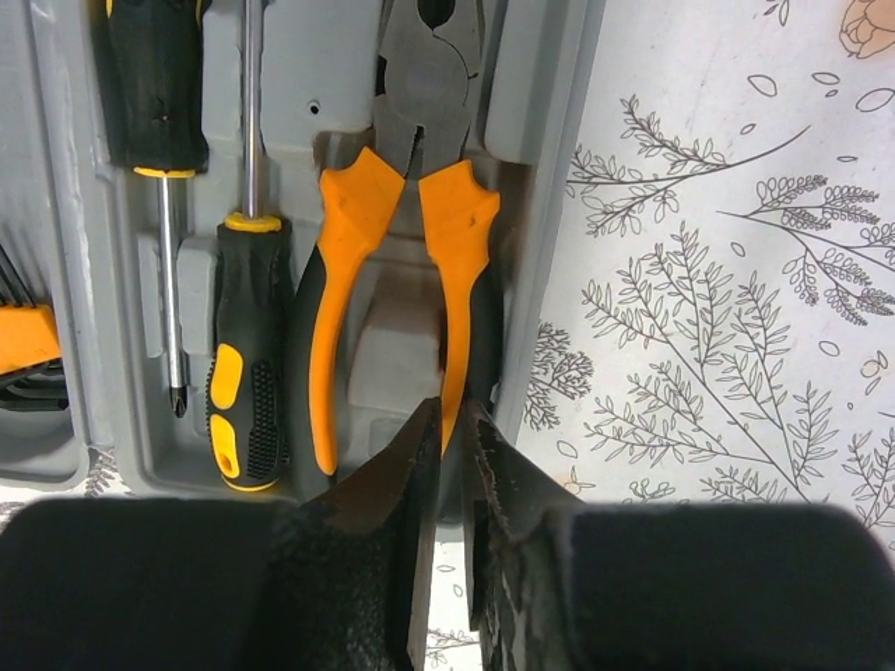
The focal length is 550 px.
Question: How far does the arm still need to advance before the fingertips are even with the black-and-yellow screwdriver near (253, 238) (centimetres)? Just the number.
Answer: 2.9

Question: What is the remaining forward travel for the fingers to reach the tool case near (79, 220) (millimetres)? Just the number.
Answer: 33

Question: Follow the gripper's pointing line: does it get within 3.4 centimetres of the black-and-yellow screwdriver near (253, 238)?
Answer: No

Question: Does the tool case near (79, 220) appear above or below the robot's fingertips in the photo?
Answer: Above

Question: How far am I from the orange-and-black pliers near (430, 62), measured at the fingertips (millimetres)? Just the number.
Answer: 87

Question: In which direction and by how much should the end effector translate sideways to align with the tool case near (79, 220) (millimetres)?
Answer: left: 97

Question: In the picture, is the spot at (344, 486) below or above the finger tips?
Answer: Below

